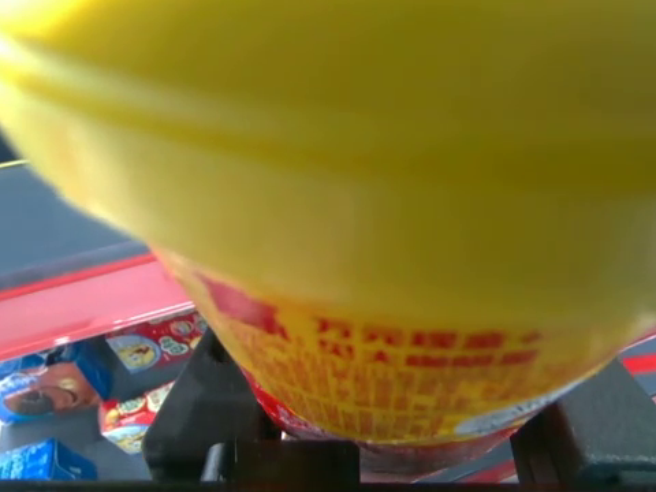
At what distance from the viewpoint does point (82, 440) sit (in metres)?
0.610

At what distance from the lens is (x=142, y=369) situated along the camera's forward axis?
2.151 ft

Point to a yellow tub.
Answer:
(364, 163)

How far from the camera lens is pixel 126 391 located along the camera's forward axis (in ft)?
2.061

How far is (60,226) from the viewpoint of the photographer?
282 millimetres

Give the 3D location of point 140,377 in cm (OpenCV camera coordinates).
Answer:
(-26.3, 18.5, 64.2)

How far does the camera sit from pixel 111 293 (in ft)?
0.862

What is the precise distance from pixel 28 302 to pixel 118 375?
43.7cm

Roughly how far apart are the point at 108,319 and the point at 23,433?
492 millimetres

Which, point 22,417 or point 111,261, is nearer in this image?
point 111,261

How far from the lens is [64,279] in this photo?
256 millimetres

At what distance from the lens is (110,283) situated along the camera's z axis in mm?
261

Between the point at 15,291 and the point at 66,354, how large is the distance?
38.2 cm

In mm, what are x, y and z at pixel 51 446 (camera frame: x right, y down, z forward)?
(-317, 230, 528)

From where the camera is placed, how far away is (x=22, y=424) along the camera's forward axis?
62.2 cm

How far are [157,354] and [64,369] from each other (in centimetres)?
11.3
